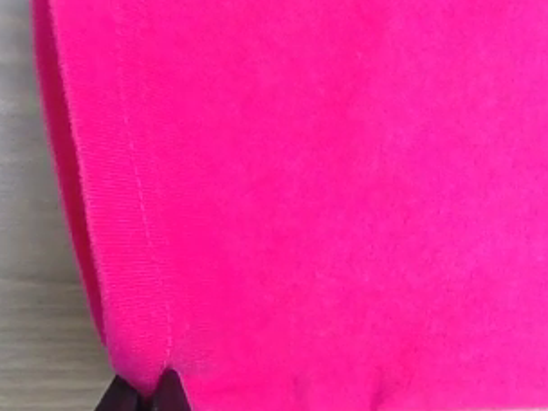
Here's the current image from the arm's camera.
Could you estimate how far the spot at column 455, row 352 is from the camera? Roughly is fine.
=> 19cm
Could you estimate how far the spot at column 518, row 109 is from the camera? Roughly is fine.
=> 18cm
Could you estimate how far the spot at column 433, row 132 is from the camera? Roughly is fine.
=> 17cm
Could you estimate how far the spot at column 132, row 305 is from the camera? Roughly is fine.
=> 15cm
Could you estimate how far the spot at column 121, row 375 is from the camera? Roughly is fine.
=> 14cm
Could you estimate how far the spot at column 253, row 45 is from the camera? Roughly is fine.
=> 16cm
